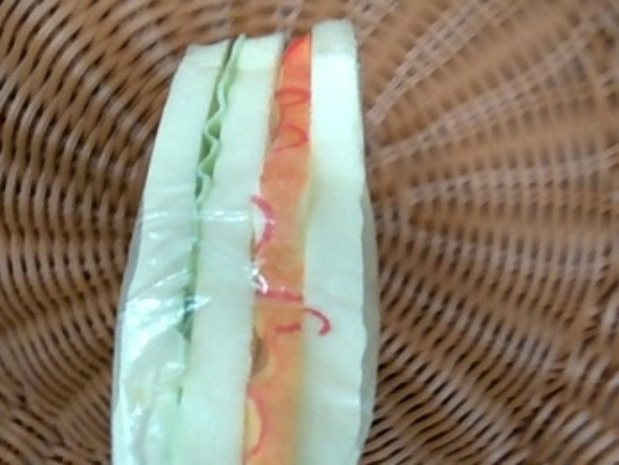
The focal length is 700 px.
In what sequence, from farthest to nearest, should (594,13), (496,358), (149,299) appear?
(496,358), (594,13), (149,299)

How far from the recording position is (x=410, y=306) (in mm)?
222

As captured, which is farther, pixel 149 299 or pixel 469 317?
pixel 469 317

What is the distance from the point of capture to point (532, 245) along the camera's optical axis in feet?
0.719

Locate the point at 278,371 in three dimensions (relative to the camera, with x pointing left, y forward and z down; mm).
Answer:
(6, 131, 27)

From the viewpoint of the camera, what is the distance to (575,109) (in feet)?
0.690

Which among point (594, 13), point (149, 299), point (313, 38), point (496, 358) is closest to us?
point (149, 299)

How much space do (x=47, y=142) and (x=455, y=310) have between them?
0.137 metres

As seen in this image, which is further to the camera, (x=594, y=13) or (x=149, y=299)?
(x=594, y=13)

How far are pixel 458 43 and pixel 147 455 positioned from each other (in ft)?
0.477

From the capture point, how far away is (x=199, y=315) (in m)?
0.135

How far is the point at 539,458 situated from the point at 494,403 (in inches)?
0.88

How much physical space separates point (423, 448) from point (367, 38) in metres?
0.135

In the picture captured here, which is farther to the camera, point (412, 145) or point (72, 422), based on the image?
point (72, 422)

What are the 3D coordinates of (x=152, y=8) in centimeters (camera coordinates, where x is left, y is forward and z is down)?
(4.6, 20.5, -6.5)

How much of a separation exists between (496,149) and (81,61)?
0.416 ft

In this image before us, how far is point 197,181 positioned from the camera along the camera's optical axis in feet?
0.495

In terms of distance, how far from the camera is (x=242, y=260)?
0.141 meters

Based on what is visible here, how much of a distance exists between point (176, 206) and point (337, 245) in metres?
0.035

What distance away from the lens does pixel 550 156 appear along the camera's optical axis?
212 mm

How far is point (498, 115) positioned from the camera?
0.210 m

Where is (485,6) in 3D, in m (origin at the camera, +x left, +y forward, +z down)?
(-0.051, 0.204, -0.065)

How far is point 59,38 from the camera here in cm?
20.5
